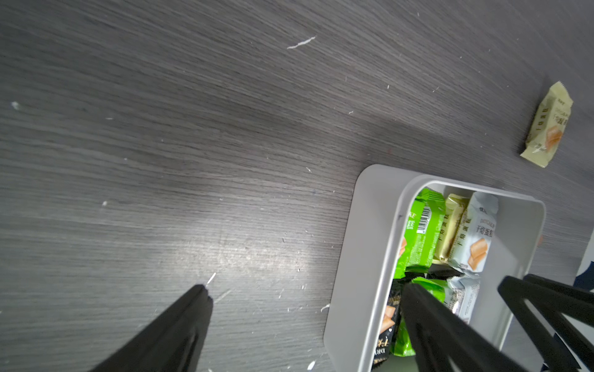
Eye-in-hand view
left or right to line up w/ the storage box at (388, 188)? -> right
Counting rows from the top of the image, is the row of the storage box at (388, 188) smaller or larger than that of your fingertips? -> smaller
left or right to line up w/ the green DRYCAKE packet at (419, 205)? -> right
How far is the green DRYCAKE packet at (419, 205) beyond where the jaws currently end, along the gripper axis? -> roughly 85 millimetres
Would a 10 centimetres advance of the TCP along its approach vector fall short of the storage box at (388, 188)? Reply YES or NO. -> NO
